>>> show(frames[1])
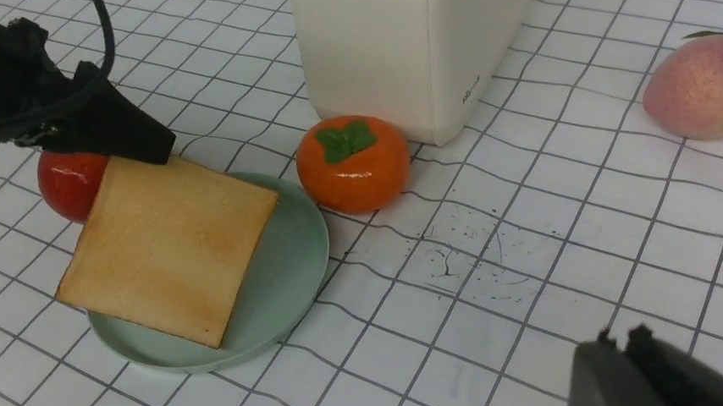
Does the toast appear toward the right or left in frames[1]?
Left
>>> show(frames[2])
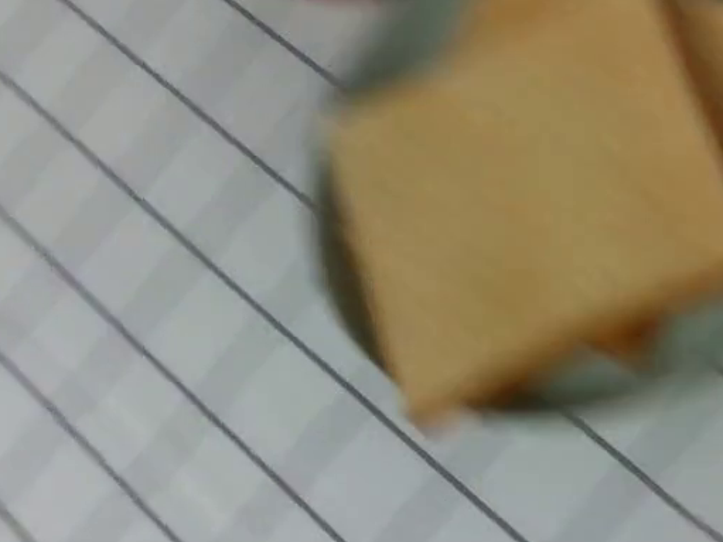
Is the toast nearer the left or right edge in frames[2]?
Right
